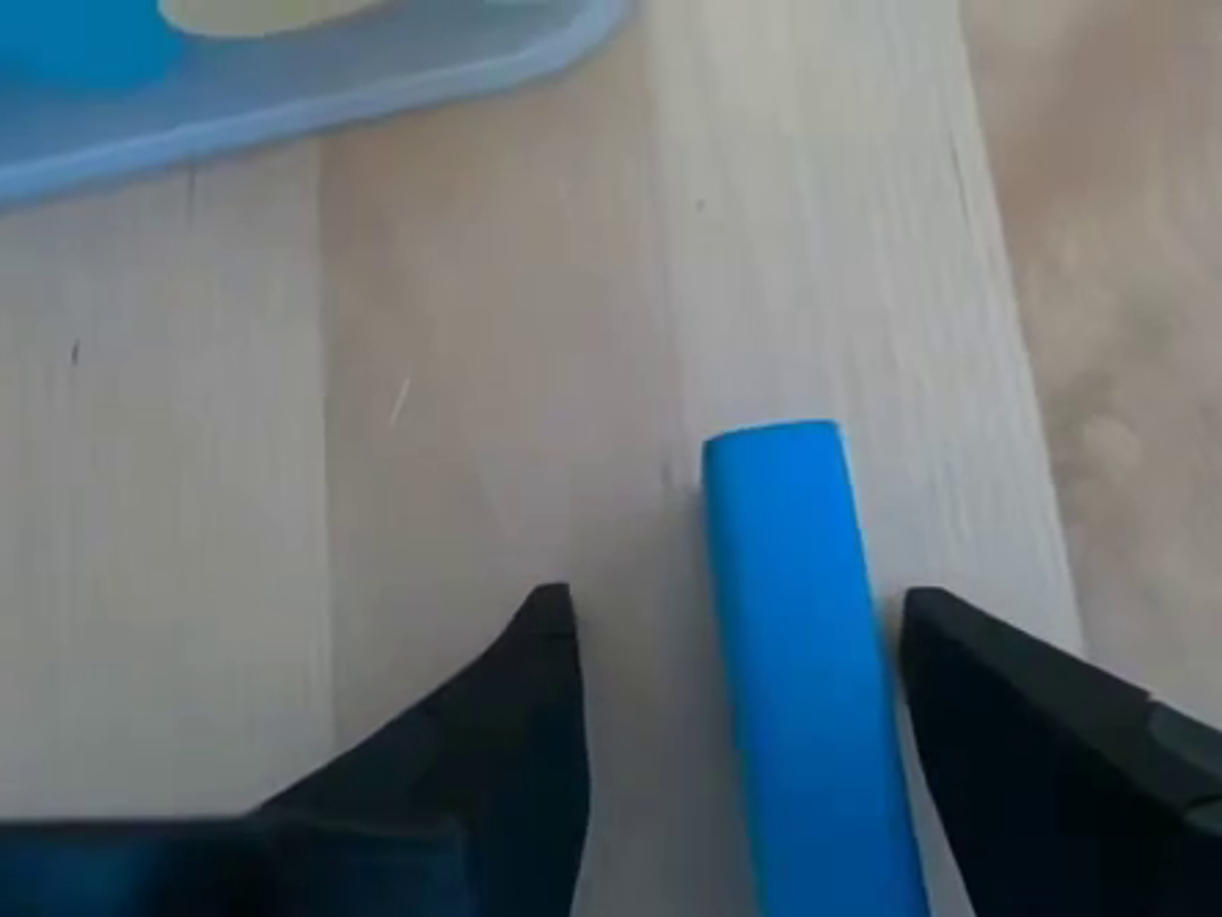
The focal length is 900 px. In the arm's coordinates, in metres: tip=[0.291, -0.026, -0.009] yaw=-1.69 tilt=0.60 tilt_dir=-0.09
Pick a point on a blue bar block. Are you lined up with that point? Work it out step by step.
Blue bar block: pixel (827, 797)
Going straight down, the gripper lands at: (742, 651)
Error right in the picture ≈ 0.007 m
Error up in the picture ≈ -0.015 m
Picture right, in the arm's axes = (cos(yaw), sin(yaw)) = (cos(-1.69), sin(-1.69)) = (-0.119, -0.993)
Picture up, in the arm's axes = (-sin(yaw), cos(yaw)) = (0.993, -0.119)
Move = error right * picture right + error up * picture up = 0.007 * (-0.119, -0.993) + (-0.015) * (0.993, -0.119) = (-0.016, -0.005) m
New position = tip + move = (0.291, -0.026) + (-0.016, -0.005) = (0.275, -0.031) m
Distance to move = sqrt((-0.016)^2 + (-0.005)^2) = 0.017 m
Lined up (within 0.02 m)? 0.017 < 0.02, so yes
